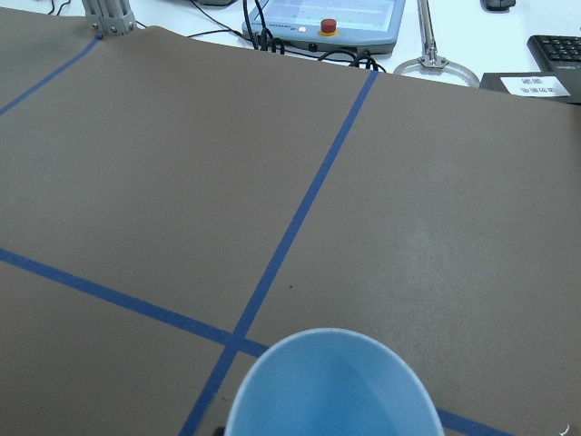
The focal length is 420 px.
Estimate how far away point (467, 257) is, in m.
0.344
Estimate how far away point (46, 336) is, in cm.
30.7
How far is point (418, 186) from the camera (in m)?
0.400
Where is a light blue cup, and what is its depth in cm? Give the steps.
Location: (329, 381)
Edge pixels: (243, 382), (419, 382)
Span in pixels = 419 - 243 = 176 px
Actual span: about 6.6 cm
Distance from the camera = focal length * actual span / span in pixels = 420 * 6.6 / 176 = 15.8 cm
